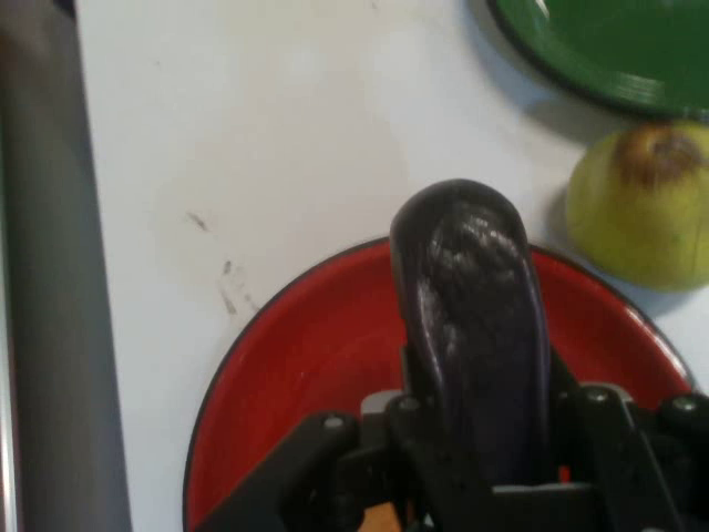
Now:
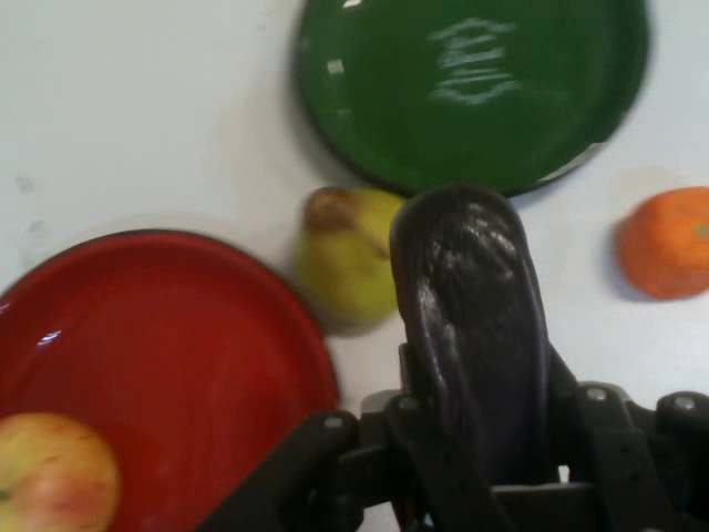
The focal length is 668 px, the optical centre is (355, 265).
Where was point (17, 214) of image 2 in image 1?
[205, 258]
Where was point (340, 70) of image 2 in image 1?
out of view
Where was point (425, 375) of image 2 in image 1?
on the gripper
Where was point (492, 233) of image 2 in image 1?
moved
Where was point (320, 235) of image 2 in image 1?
[653, 187]
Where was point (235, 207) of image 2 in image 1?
hidden
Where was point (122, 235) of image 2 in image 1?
[352, 251]
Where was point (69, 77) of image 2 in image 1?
[218, 91]
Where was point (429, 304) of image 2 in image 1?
moved
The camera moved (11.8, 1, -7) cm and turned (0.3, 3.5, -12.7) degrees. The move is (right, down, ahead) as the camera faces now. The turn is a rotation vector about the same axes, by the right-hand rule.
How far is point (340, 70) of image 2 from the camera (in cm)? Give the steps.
In image 1: out of view, so can't triangulate
Depth by eye ~ 44.0 cm
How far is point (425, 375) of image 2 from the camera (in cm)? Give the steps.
In image 1: it moves with the camera, so can't triangulate
Depth by eye ~ 15.6 cm
